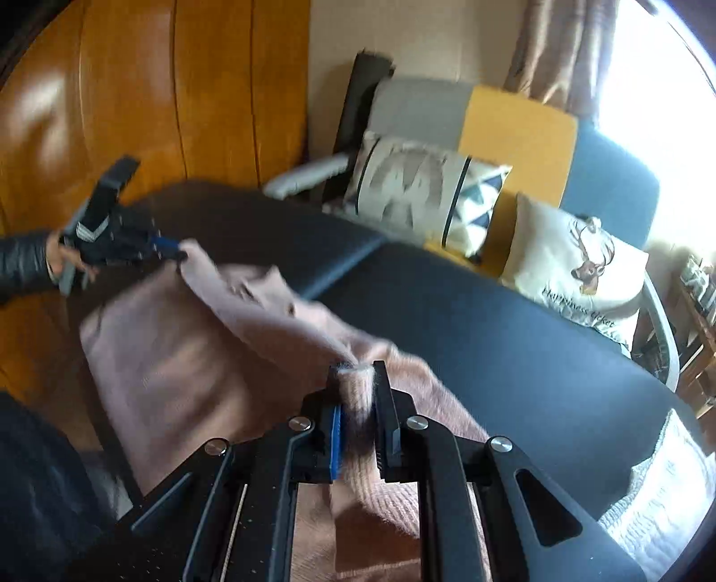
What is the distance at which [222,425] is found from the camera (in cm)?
18.6

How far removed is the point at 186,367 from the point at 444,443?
24.3 centimetres

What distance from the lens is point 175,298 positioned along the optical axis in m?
0.294

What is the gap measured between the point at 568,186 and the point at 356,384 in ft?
3.018

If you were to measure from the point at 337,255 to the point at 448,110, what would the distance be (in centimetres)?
72.4

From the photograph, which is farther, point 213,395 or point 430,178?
point 430,178

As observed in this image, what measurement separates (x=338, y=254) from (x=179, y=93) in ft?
3.211

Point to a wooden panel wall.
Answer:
(134,99)

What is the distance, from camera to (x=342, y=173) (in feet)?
3.160

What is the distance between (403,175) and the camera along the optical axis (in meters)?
0.797

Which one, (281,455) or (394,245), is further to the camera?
(394,245)

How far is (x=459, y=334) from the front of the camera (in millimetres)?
327

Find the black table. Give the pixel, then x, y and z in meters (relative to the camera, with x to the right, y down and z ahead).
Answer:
(515, 331), at (0.224, 0.047, 0.329)

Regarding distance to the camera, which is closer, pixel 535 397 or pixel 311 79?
pixel 535 397

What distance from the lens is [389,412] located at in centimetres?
8.6

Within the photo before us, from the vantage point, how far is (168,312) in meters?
0.275

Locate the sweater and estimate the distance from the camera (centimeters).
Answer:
(188,358), 22.8 centimeters

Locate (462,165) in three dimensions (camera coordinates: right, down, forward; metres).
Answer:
(0.328, -0.395, 0.705)

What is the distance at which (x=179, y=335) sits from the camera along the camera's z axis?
248 millimetres

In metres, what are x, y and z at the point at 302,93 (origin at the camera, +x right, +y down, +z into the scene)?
(-0.276, -1.105, 1.164)

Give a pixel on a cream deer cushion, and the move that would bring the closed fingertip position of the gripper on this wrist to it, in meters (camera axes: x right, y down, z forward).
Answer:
(577, 264), offset (0.608, -0.126, 0.426)
